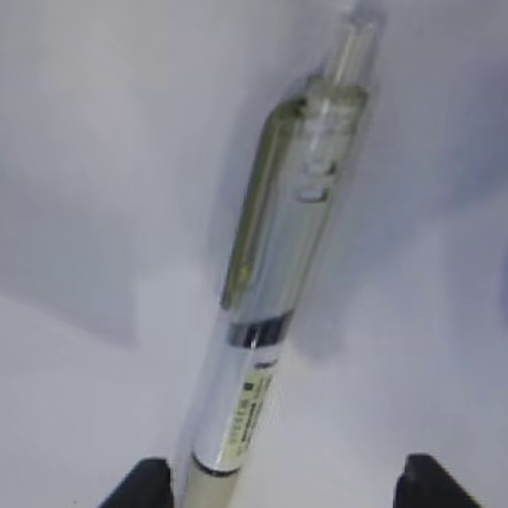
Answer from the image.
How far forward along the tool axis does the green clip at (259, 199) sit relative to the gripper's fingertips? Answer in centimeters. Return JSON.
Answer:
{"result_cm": 3.1}
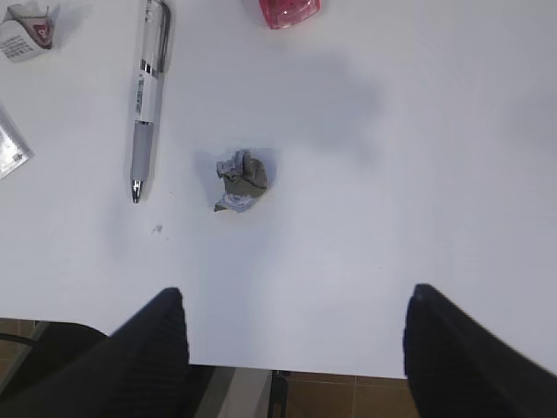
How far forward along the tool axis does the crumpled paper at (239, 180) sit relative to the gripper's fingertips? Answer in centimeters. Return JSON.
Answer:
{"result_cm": 17.2}
